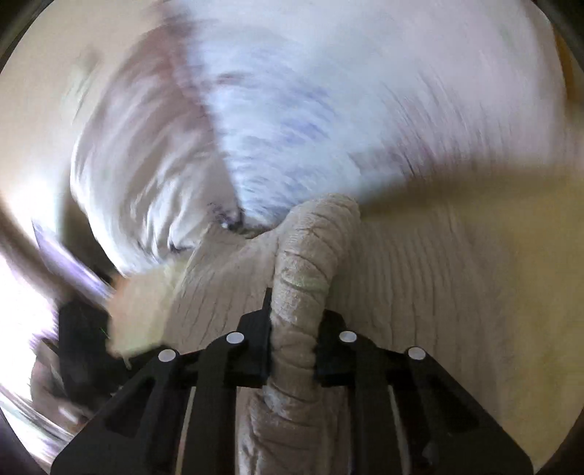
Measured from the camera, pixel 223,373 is 6 cm away.
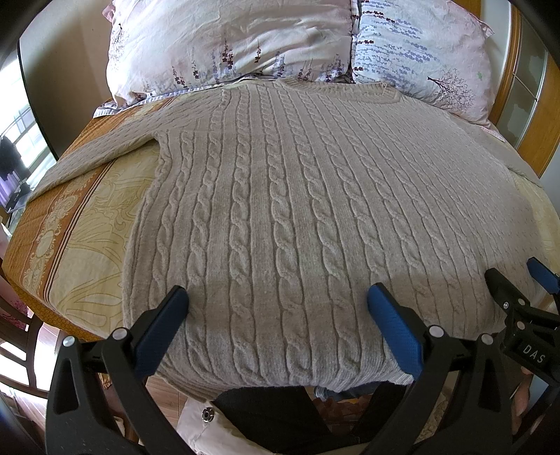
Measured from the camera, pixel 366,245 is 12 cm away.
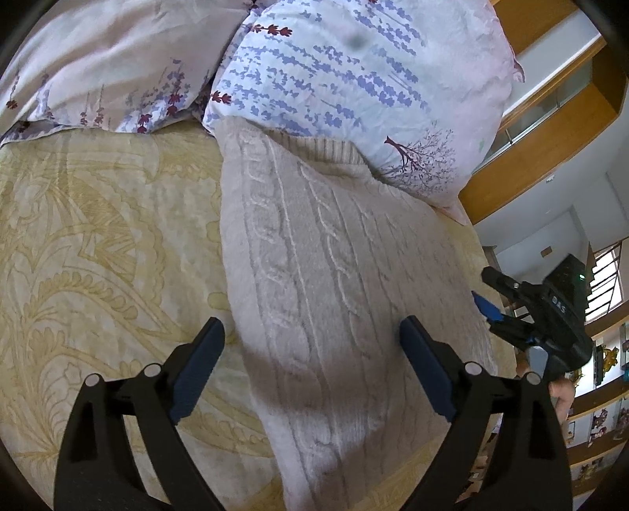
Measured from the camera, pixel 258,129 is 14 cm away.
